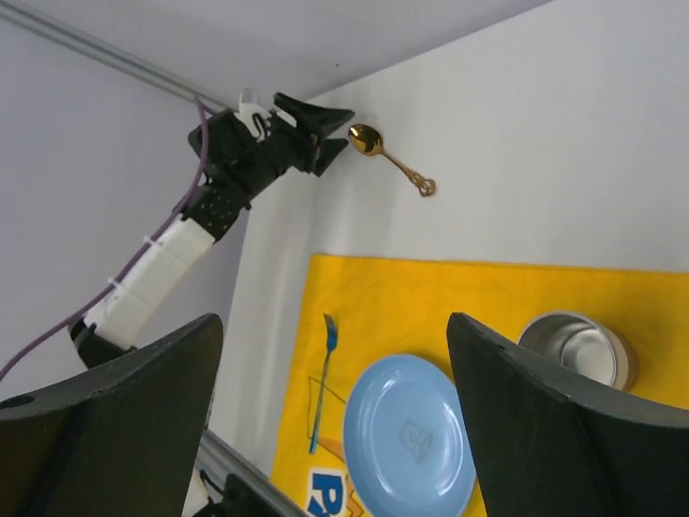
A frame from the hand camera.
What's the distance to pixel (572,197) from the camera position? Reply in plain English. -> About 16.8 in from the camera.
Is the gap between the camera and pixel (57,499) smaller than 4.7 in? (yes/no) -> Yes
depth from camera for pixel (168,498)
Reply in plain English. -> Looks like 4.0 in.
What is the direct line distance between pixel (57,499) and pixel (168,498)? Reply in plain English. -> Around 1.7 in, point to point.
